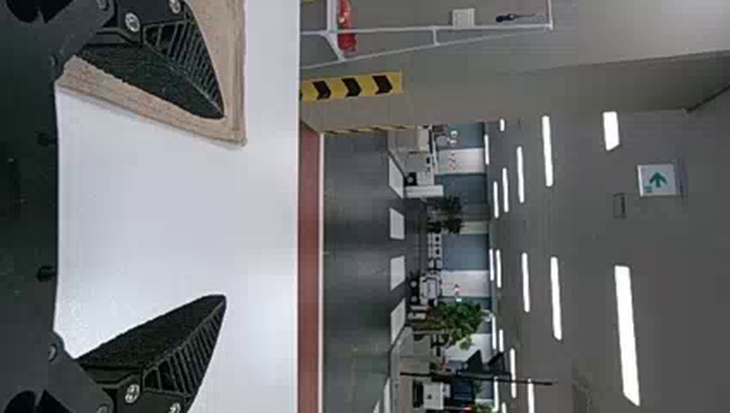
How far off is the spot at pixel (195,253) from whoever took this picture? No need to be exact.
0.38 meters.

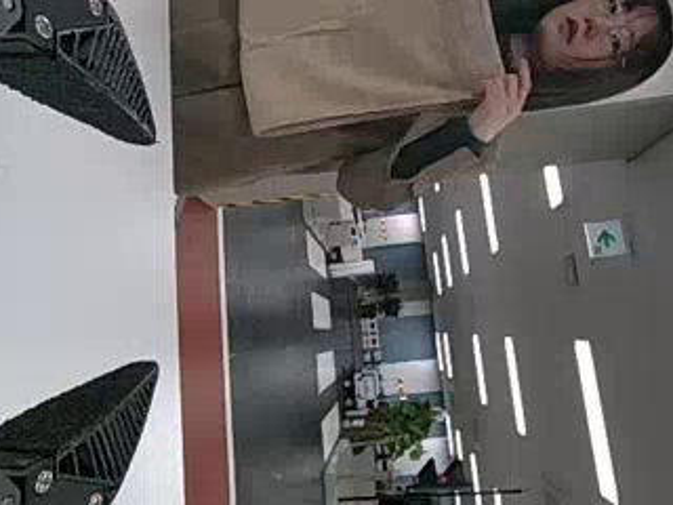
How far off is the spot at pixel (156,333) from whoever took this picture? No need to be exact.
0.58 meters.

